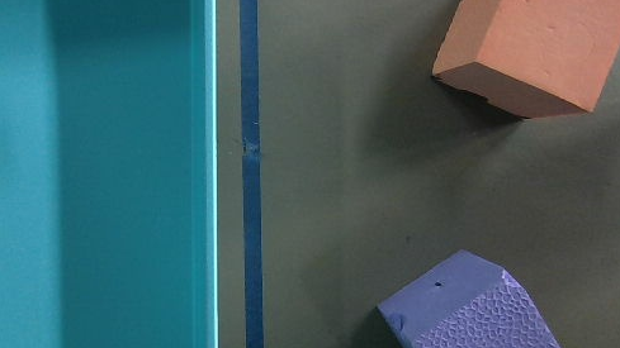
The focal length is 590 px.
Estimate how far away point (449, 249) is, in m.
0.338
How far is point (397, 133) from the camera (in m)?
0.334
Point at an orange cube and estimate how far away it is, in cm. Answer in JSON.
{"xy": [536, 33], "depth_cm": 27.7}
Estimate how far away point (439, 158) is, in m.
0.336
